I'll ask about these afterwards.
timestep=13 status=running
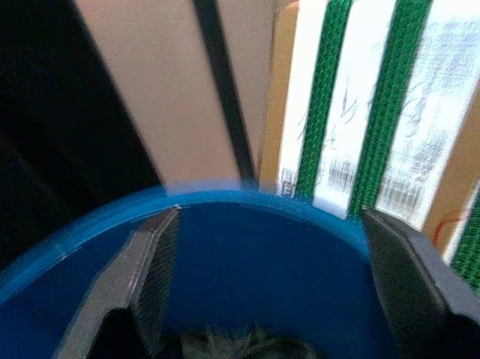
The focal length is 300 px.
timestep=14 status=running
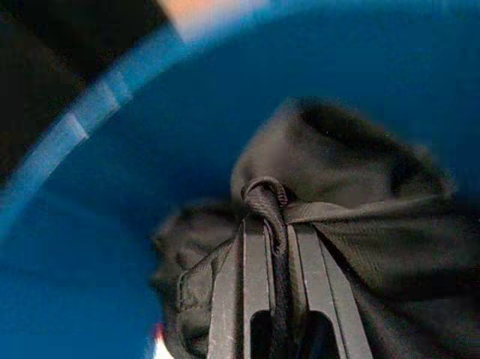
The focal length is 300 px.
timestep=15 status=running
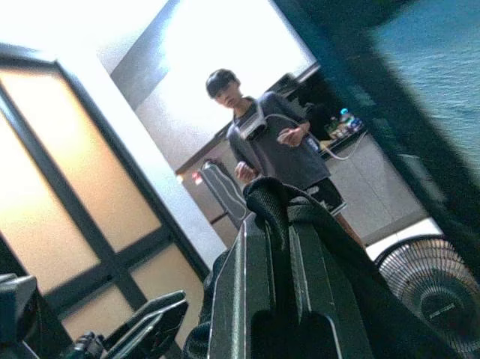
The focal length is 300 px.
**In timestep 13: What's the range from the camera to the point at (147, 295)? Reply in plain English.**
From where the picture was taken, the point at (147, 295) is about 7.5cm away.

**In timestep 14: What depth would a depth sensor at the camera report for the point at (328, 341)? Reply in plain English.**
Relative to the camera, the point at (328, 341) sits at a depth of 6.7cm.

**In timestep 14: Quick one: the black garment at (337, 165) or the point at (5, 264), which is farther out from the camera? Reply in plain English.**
Between the point at (5, 264) and the black garment at (337, 165), the object deeper in the scene is the point at (5, 264).

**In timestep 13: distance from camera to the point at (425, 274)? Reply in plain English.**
Along the camera's viewing axis, the point at (425, 274) is 7.3cm out.

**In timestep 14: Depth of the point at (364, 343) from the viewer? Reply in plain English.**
The point at (364, 343) sits 6.2cm from the camera.

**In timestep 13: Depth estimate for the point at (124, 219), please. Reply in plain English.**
The estimated depth of the point at (124, 219) from the camera is 21.9cm.

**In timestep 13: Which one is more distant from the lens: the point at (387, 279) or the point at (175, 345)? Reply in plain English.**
Depth comparison of the point at (387, 279) and the point at (175, 345): the farther is the point at (175, 345).

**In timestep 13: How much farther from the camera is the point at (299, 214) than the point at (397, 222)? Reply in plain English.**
The camera's distance to the point at (299, 214) is greater than its distance to the point at (397, 222) by 9.4cm.

